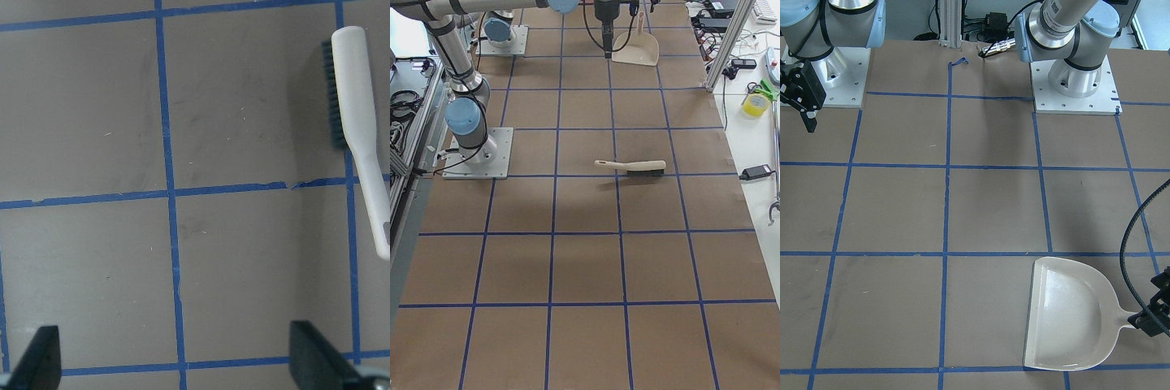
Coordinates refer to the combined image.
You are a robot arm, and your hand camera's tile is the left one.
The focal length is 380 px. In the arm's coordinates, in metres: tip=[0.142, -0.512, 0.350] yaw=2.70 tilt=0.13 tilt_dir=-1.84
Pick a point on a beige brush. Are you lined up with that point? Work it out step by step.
Beige brush: pixel (358, 123)
Where the gripper would land: (161, 244)
Gap right in the image ≈ 0.236 m
Gap up in the image ≈ 0.145 m
Image right, in the arm's axes = (cos(yaw), sin(yaw)) = (cos(2.70), sin(2.70)) = (-0.904, 0.427)
Image up, in the arm's axes = (-sin(yaw), cos(yaw)) = (-0.427, -0.904)
Move = gap right × image right + gap up × image up = 0.236 × (-0.904, 0.427) + 0.145 × (-0.427, -0.904) = (-0.275, -0.030) m
Target = tip + move = (0.142, -0.512) + (-0.275, -0.030) = (-0.133, -0.542) m
Distance to move = √((-0.275)² + (-0.030)²) = 0.277 m
Lined up (within 0.02 m)? 0.277 ≥ 0.02, so no
